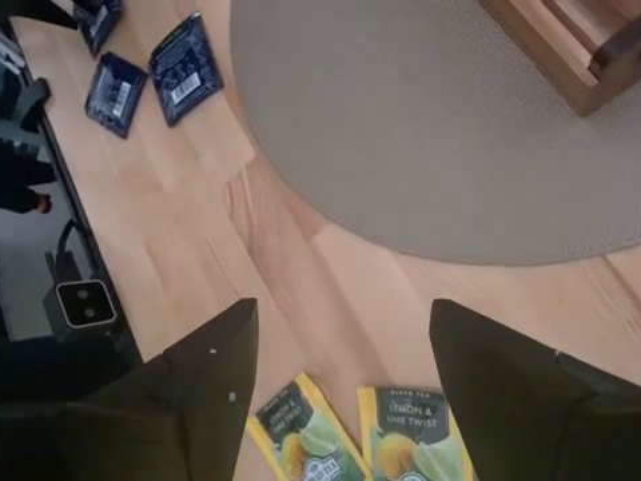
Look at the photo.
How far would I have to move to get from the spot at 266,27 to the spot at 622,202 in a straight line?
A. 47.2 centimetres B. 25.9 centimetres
B.
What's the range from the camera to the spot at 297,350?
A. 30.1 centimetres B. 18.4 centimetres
A.
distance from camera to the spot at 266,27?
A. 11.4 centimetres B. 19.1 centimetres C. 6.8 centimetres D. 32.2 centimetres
D.
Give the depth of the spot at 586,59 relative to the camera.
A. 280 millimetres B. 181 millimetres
B.
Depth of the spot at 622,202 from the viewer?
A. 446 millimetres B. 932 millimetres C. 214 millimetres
C.
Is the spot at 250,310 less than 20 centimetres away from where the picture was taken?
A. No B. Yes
B.
